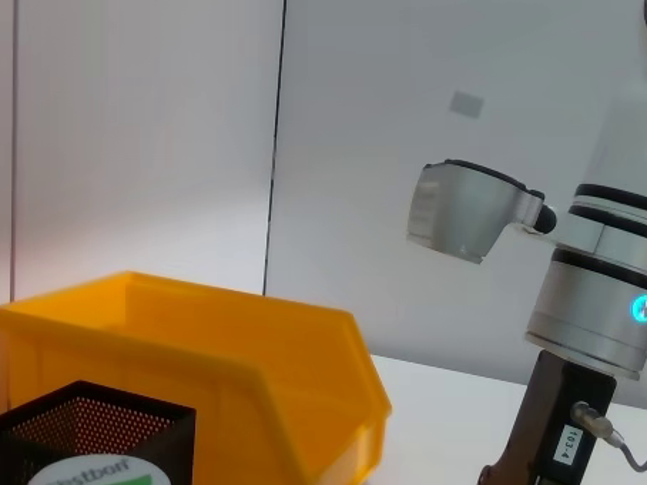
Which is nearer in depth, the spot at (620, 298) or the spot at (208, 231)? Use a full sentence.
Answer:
Out of the spot at (620, 298) and the spot at (208, 231), closest to the camera is the spot at (620, 298).
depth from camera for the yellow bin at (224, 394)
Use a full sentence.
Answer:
The yellow bin at (224, 394) lies at roughly 47 centimetres from the camera.
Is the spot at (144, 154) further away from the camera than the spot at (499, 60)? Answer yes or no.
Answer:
no
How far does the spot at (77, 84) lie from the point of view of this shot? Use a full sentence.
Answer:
The depth of the spot at (77, 84) is 59 centimetres.
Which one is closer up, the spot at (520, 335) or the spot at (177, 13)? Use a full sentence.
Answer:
Out of the spot at (520, 335) and the spot at (177, 13), closest to the camera is the spot at (177, 13).
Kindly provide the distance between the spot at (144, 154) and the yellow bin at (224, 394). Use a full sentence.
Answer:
A straight line from the spot at (144, 154) to the yellow bin at (224, 394) would be 28 centimetres long.
